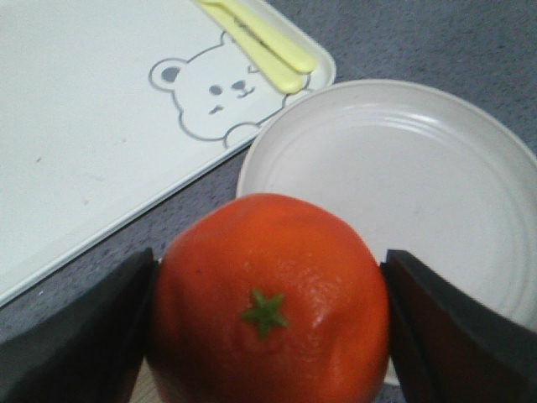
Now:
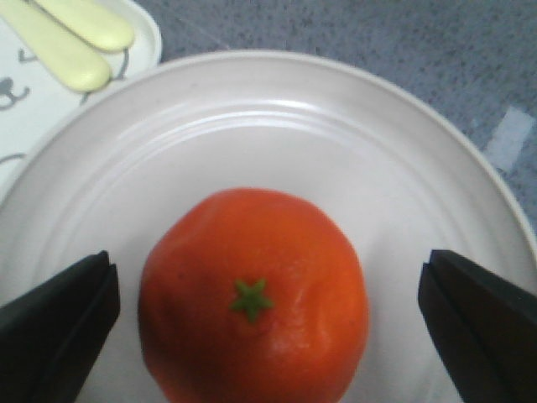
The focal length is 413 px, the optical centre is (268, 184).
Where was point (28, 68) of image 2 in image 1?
[253, 76]
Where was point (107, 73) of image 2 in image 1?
[301, 85]
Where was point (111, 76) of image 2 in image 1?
[302, 87]
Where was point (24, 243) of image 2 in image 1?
[264, 164]
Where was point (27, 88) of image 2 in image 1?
[253, 87]
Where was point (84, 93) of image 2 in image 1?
[285, 94]
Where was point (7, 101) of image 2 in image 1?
[242, 93]
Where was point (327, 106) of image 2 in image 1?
[435, 118]
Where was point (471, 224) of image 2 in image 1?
[520, 201]
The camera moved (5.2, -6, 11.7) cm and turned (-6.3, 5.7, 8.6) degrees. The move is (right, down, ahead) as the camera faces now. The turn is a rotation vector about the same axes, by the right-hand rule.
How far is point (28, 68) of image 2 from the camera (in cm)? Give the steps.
In image 1: (253, 76)
Lens distortion: small
Without the rotation = (253, 76) rotated by (6.3, -5.7, -8.6) degrees = (190, 31)
Shift in x = 190 - 28 = 162 px
Pixels from centre = 190 - 268 = -78 px
Depth = (focal length · move right - pixels from centre · move ahead) / shift = (413 · 5.2 - (-78) · 11.7) / 162 = (2147.6 - (-912.6)) / 162 = 3060.2 / 162 = 18.9 cm
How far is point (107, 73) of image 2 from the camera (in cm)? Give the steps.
In image 1: (301, 85)
Lens distortion: small
Without the rotation = (301, 85) rotated by (6.3, -5.7, -8.6) degrees = (241, 35)
Shift in x = 241 - 107 = 134 px
Pixels from centre = 241 - 268 = -27 px
Depth = (focal length · move right - pixels from centre · move ahead) / shift = (413 · 5.2 - (-27) · 11.7) / 134 = (2147.6 - (-315.9)) / 134 = 2463.5 / 134 = 18.4 cm
